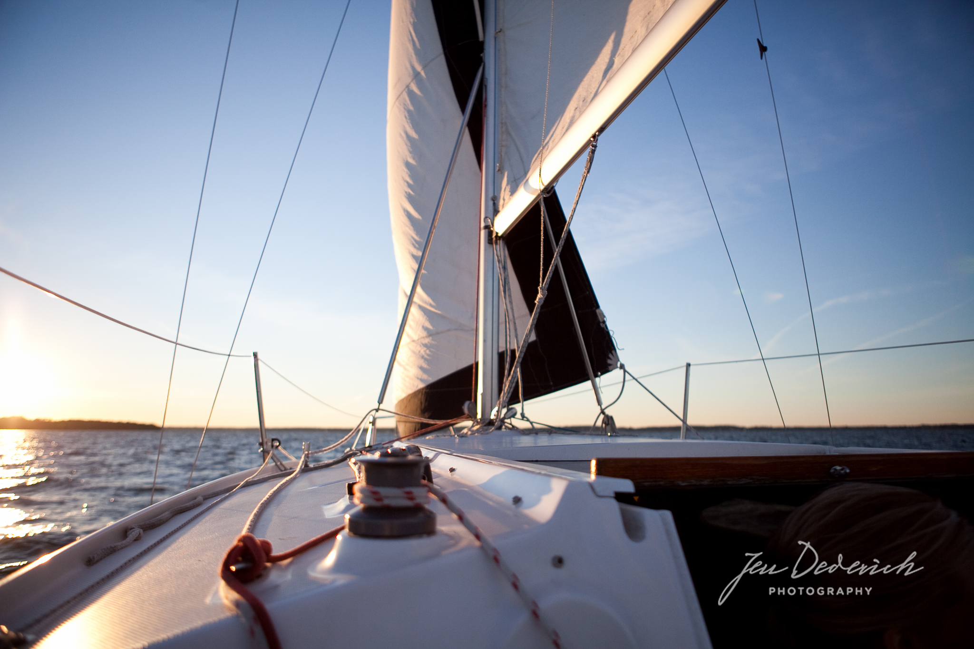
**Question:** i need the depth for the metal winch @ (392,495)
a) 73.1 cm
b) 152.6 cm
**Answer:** a) 73.1 cm

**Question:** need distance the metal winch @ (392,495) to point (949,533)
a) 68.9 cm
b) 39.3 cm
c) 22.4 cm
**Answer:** a) 68.9 cm

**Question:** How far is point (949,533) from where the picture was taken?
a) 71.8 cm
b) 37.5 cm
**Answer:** a) 71.8 cm

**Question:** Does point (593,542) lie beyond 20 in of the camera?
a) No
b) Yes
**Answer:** b) Yes

